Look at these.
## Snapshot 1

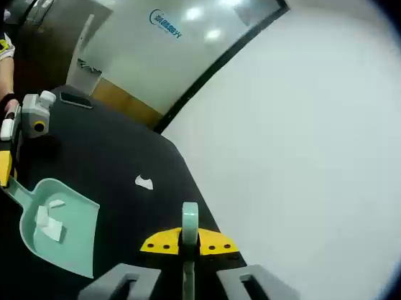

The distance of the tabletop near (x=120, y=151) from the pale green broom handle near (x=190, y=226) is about 42.4 cm.
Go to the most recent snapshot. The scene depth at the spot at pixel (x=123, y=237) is 21.9 cm.
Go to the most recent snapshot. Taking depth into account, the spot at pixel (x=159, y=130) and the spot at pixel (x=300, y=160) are 88.2 cm apart.
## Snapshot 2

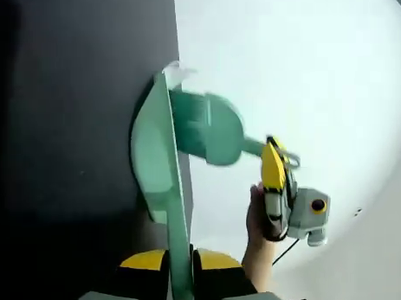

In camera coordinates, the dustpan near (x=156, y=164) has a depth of 12.7 cm.
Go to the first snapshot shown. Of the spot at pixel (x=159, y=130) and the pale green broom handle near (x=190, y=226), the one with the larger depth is the spot at pixel (x=159, y=130).
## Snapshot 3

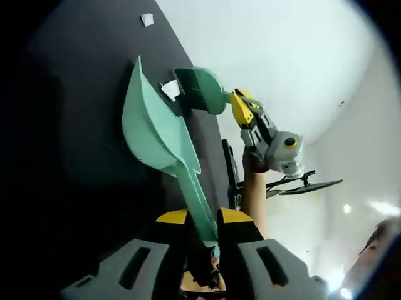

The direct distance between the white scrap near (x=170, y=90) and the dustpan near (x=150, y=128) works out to 16.8 cm.
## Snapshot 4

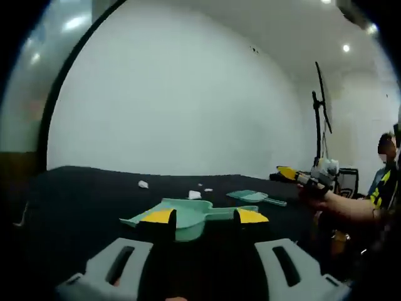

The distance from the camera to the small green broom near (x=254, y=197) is 37.8 cm.
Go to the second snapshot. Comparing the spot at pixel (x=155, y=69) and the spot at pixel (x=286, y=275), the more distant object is the spot at pixel (x=286, y=275).
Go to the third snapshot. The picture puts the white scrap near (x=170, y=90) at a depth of 21.9 cm.
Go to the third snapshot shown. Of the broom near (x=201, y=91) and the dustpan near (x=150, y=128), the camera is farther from the broom.
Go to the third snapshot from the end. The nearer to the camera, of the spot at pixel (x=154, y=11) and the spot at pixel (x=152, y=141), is the spot at pixel (x=152, y=141).
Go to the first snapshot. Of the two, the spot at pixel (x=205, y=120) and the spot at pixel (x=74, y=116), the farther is the spot at pixel (x=205, y=120).
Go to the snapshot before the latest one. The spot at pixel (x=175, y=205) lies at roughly 15.9 cm from the camera.
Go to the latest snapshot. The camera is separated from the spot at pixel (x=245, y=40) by 117.9 cm.
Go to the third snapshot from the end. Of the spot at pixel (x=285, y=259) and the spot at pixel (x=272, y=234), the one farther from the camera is the spot at pixel (x=285, y=259).
